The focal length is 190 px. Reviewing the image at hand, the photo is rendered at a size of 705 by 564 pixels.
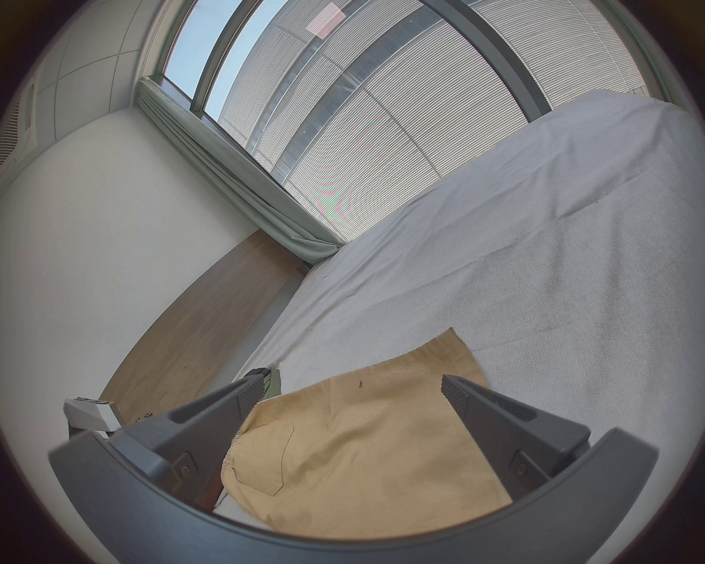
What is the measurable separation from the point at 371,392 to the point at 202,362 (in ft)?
3.012

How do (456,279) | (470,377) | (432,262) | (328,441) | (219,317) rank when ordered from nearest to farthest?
(470,377)
(328,441)
(456,279)
(432,262)
(219,317)

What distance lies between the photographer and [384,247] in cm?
61.5

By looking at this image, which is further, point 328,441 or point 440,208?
point 440,208

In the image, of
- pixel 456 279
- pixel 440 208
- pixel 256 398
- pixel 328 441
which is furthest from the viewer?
pixel 440 208

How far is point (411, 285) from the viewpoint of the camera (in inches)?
13.69

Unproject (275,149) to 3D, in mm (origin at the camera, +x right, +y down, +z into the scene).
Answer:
(-479, -836, 998)

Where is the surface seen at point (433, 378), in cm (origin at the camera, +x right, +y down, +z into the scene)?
(8.7, 10.0, 17.8)

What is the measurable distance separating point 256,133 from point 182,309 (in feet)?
3.782

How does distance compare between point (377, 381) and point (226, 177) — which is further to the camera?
point (226, 177)

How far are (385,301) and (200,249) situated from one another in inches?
44.93

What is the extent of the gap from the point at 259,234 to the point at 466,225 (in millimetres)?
1247

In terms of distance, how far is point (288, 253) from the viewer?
1293 millimetres

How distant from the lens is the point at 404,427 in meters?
0.153

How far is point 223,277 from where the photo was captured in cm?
95.3

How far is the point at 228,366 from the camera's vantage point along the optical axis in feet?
2.587

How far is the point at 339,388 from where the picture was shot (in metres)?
0.243

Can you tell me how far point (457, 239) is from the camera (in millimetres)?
338

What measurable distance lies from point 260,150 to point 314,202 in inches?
20.89

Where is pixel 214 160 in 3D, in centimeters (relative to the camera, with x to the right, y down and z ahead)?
(-88.9, -79.3, 93.5)

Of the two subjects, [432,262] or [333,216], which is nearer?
[432,262]

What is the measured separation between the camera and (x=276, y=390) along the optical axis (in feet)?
1.321

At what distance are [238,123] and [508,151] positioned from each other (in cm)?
157.5
